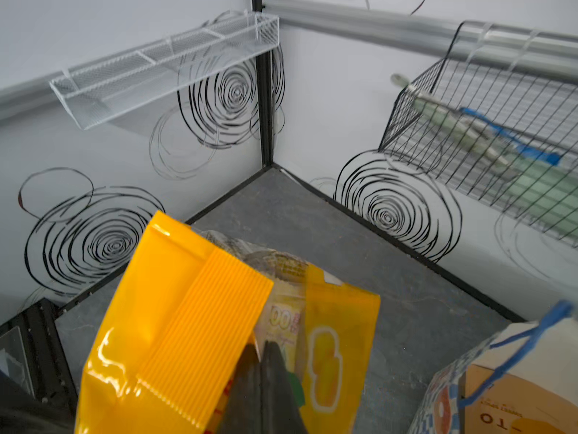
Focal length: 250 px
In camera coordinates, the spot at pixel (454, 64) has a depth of 40.4 cm.
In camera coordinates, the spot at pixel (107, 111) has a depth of 36.7 cm.
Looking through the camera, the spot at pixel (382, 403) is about 45.1 cm away.
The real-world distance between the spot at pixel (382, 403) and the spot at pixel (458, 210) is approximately 38.8 cm.
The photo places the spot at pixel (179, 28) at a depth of 47.8 cm.
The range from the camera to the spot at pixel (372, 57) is 51.0 cm.
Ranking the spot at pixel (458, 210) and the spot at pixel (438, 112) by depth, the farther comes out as the spot at pixel (458, 210).
